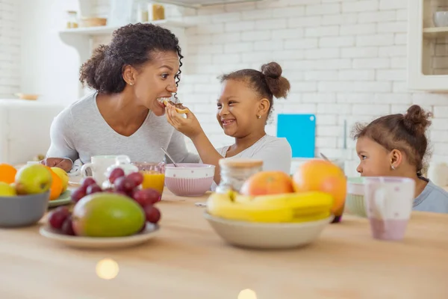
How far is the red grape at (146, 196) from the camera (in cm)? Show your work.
Opposite edges: (132, 198), (160, 196)
True size ≈ 5.3 cm
Size in the image = √((160 - 132)² + (198 - 196)²) = 28 px
Focal length ≈ 560 px
Depth = focal length · true size / size in the image = 560 · 5.3 / 28 = 106.0 cm
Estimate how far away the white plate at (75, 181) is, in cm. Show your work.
Opposite edges: (68, 180), (82, 180)
True size ≈ 4.8 cm
Size in the image = 82 - 68 = 14 px
Depth = focal length · true size / size in the image = 560 · 4.8 / 14 = 192.0 cm
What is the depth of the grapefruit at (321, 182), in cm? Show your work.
Opposite edges: (293, 174), (344, 203)
True size ≈ 10.7 cm
Size in the image = √((344 - 293)² + (203 - 174)²) = 59 px
Depth = focal length · true size / size in the image = 560 · 10.7 / 59 = 101.6 cm
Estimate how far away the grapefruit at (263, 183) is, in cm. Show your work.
Opposite edges: (241, 187), (292, 183)
True size ≈ 9.3 cm
Size in the image = √((292 - 241)² + (187 - 183)²) = 51 px
Depth = focal length · true size / size in the image = 560 · 9.3 / 51 = 102.1 cm
